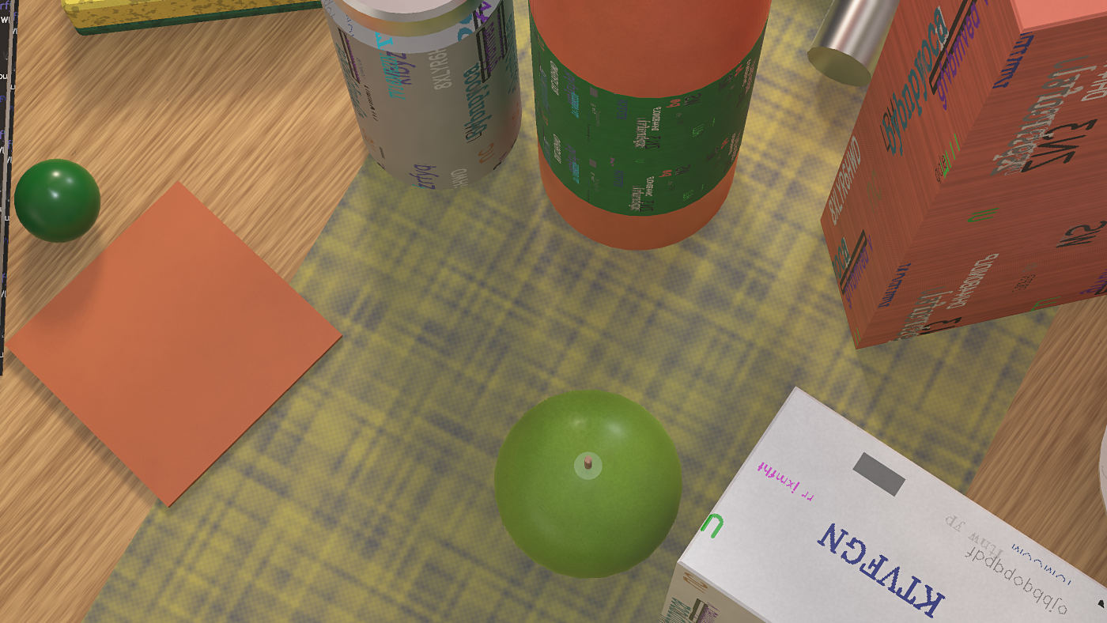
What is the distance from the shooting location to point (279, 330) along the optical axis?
0.72 m

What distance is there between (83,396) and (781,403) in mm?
260

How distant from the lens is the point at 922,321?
2.276ft

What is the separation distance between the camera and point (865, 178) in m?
0.64

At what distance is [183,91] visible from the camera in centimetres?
75.0

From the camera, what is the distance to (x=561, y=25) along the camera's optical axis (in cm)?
55.9

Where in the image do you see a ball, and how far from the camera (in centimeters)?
(57, 200), 70.5 centimeters

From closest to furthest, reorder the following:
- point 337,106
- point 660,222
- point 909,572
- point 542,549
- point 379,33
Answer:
point 909,572
point 379,33
point 542,549
point 660,222
point 337,106

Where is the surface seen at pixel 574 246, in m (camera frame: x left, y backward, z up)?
(-0.008, -0.727, 0.025)

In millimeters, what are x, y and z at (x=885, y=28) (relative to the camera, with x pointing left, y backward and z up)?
(-126, -727, 108)

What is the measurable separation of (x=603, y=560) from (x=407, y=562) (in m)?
0.08

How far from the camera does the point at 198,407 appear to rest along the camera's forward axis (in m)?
0.71

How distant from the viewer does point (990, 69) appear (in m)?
0.47

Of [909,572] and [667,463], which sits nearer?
[909,572]

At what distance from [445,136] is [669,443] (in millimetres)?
134

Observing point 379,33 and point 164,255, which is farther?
point 164,255

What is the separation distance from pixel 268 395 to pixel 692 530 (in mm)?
165

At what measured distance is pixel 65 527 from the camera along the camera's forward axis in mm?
702
